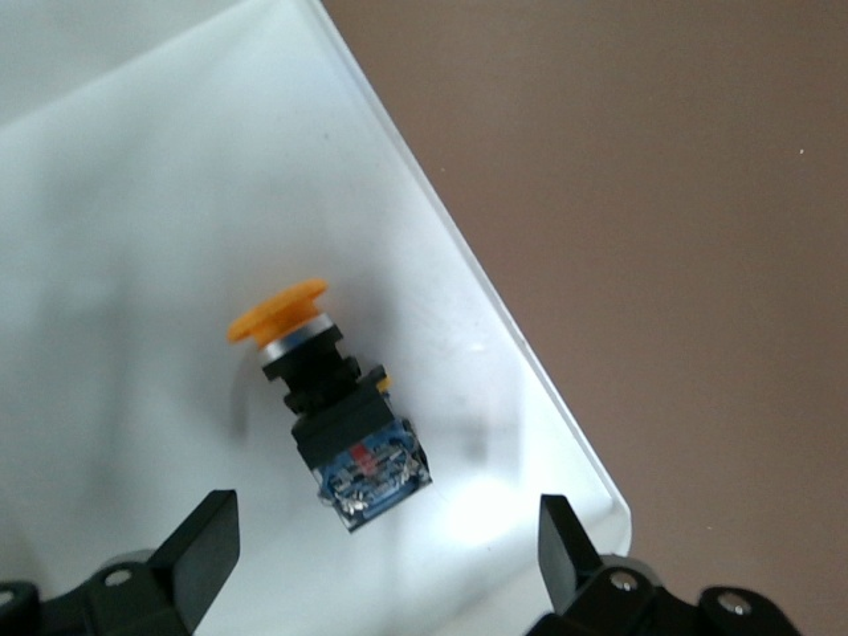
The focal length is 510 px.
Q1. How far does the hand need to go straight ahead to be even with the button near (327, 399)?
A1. Around 1.0 centimeters forward.

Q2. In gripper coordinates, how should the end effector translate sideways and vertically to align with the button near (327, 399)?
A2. It's 2.2 centimeters left and 3.2 centimeters up.

